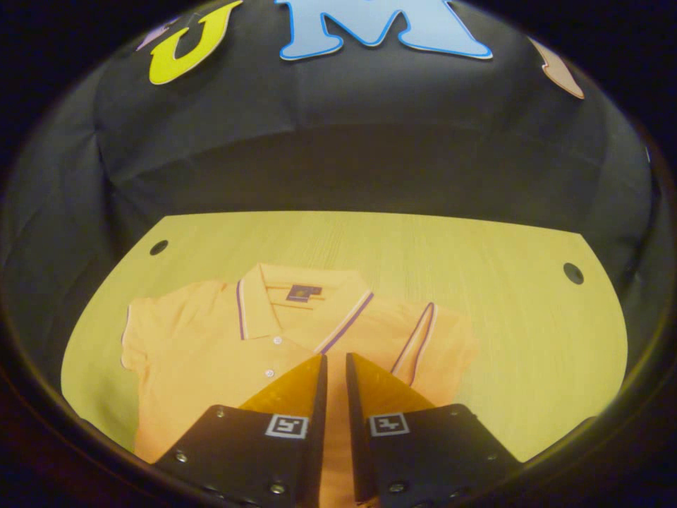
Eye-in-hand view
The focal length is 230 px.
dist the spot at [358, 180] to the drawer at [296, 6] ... Can't see any drawer.
